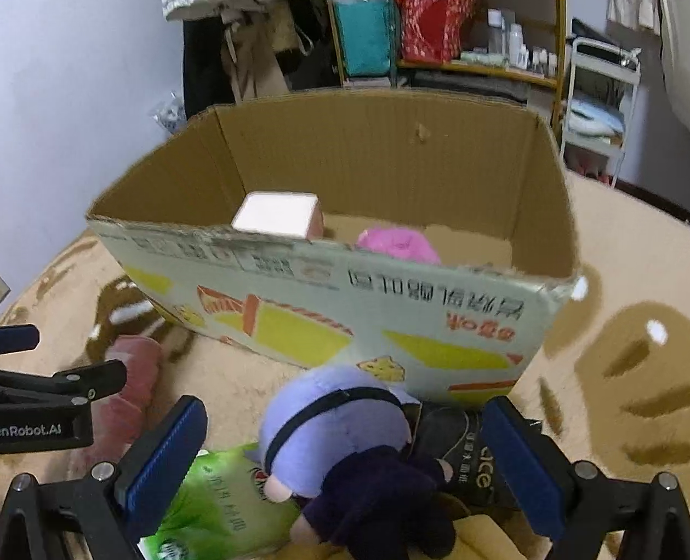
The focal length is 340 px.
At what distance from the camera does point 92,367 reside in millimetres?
133

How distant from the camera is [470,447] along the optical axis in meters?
0.13

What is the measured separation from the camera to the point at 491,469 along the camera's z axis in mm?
124

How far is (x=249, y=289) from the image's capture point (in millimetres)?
143

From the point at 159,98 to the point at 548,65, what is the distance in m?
1.29

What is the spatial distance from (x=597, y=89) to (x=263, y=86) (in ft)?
3.60

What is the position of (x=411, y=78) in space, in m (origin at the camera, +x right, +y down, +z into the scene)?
(0.210, -0.644, 0.923)

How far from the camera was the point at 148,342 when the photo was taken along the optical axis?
0.21 metres

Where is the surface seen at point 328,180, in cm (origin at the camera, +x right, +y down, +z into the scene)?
(-1.3, -7.9, 26.0)

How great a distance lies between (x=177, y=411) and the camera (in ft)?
0.28

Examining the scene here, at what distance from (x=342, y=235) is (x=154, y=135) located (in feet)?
3.84

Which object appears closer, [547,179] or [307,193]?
[547,179]

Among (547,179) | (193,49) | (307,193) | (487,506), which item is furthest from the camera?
(193,49)

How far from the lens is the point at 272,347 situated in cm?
18.7

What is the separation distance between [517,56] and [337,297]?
1.03 metres

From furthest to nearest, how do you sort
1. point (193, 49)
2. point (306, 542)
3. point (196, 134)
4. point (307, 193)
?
point (193, 49)
point (307, 193)
point (196, 134)
point (306, 542)

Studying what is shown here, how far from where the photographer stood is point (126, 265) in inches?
7.07

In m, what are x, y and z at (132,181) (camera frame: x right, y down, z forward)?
(-0.140, -0.068, 0.186)

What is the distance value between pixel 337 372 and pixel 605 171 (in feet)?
4.21

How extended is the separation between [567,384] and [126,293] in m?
0.35

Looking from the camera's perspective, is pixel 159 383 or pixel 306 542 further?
pixel 159 383

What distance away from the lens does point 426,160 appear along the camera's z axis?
21.6cm

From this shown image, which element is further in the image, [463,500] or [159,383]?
[159,383]
